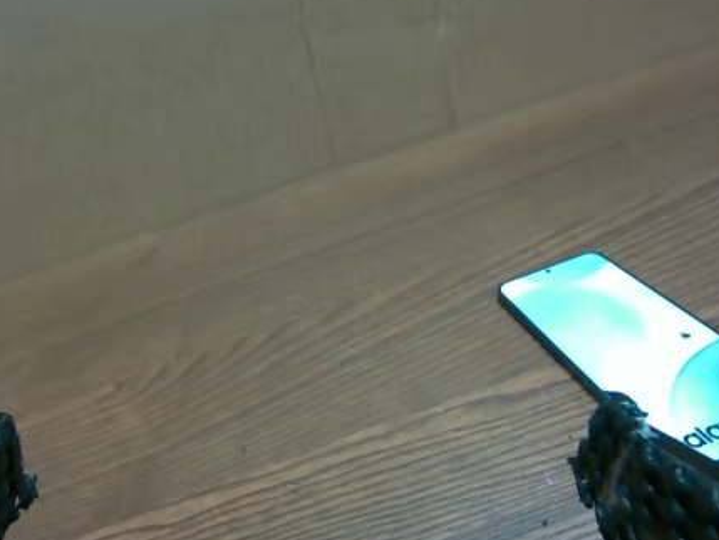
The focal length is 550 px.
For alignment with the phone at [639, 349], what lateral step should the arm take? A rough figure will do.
19 centimeters to the right
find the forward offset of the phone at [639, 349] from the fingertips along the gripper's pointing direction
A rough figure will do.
17 centimeters
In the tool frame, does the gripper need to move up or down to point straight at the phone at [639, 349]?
down
